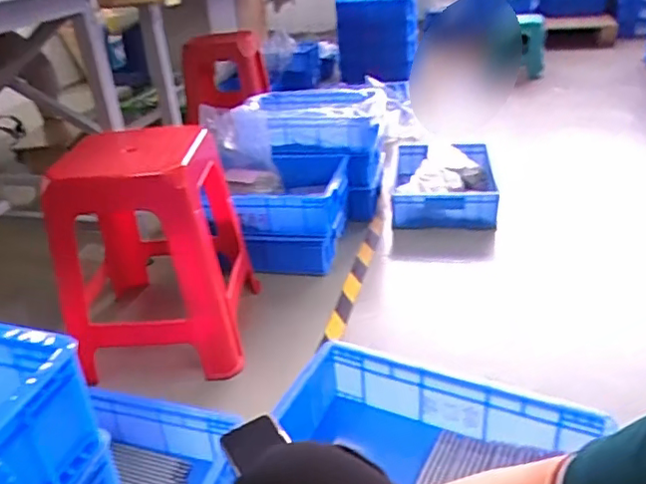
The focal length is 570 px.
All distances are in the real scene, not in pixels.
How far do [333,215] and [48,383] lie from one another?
1.085 meters

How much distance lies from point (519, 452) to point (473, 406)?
82mm

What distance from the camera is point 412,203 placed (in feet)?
5.075

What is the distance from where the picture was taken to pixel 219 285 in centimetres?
107.9

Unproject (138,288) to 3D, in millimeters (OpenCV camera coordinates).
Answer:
(-465, 116, 1421)

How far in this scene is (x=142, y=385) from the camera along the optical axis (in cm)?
121.0

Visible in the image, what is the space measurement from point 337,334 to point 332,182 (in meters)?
0.416

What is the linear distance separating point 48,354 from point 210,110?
99.9 cm

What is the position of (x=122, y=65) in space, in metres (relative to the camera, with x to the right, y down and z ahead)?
(-0.913, -0.805, 2.566)

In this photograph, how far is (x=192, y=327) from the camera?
108.0cm

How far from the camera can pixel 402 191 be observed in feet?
5.227

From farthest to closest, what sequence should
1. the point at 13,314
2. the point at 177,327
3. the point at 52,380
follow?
the point at 13,314 → the point at 177,327 → the point at 52,380

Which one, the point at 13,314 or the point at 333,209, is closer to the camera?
the point at 333,209

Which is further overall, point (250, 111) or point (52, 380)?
point (250, 111)

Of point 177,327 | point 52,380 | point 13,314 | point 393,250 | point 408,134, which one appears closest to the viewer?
point 52,380

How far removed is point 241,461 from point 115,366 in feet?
1.830

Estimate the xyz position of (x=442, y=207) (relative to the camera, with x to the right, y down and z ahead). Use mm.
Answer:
(318, -92, 1542)

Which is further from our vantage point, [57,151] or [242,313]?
[57,151]

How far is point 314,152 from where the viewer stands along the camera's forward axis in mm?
1563

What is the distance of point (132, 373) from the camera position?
1177mm

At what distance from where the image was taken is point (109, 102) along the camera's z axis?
1338 millimetres

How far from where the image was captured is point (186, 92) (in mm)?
2068

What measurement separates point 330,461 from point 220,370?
0.752m
